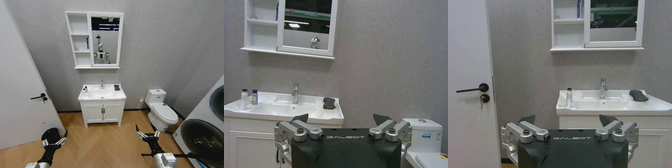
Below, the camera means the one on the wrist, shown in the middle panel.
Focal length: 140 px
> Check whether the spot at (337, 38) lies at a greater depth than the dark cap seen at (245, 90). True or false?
True.
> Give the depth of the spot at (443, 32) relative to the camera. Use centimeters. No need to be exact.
134
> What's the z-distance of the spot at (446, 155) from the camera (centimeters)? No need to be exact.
123
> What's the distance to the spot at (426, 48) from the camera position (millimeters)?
1341
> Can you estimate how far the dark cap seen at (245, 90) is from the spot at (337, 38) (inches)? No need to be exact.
34
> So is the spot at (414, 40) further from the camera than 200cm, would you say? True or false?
False.
